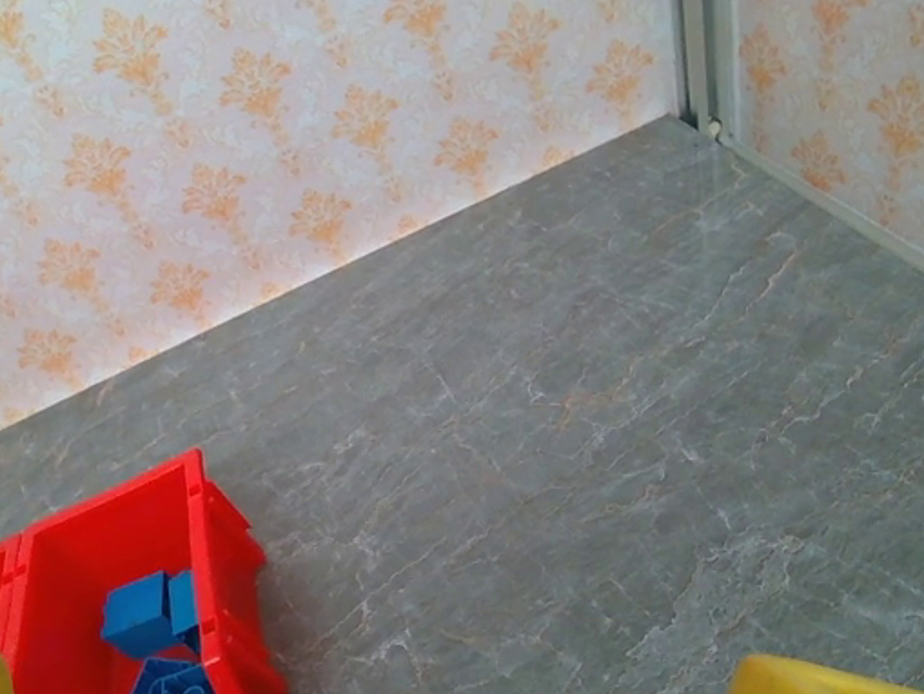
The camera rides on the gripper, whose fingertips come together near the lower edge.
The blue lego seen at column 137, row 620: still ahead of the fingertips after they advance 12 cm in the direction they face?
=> Yes.
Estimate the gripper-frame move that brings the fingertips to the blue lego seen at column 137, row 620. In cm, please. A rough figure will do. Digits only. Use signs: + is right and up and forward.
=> -13, -20, 24
